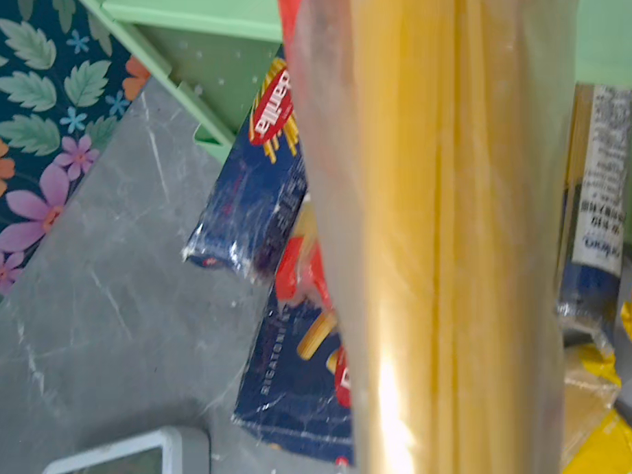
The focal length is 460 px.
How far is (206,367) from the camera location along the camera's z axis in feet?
1.769

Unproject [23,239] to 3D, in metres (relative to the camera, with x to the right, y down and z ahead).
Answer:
(-0.381, 0.003, 0.786)

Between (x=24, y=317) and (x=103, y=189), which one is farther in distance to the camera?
(x=103, y=189)

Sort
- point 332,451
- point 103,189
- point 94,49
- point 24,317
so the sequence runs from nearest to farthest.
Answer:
1. point 332,451
2. point 24,317
3. point 103,189
4. point 94,49

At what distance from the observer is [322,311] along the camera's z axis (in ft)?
1.441

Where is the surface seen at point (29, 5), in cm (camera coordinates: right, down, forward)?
(-35.0, -28.2, 73.4)

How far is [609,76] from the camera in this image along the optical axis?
178mm

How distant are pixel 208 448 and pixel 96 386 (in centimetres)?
16.4

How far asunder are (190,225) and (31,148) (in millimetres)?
281

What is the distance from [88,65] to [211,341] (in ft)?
1.561

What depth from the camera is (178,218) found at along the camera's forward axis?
0.647 m

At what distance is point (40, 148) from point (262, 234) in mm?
533

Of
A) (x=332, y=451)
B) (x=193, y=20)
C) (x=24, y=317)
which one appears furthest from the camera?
(x=24, y=317)

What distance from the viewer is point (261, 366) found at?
0.437m

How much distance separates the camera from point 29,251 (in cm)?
79.5

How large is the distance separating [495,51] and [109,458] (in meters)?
0.515

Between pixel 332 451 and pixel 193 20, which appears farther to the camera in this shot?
pixel 332 451

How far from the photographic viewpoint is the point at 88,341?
622 mm

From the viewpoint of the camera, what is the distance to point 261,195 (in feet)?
1.255

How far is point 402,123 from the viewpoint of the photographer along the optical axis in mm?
57

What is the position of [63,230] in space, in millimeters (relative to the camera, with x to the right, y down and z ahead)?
(-306, -8, 718)

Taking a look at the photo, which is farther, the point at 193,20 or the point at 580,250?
the point at 193,20

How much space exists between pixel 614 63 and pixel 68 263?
669 millimetres
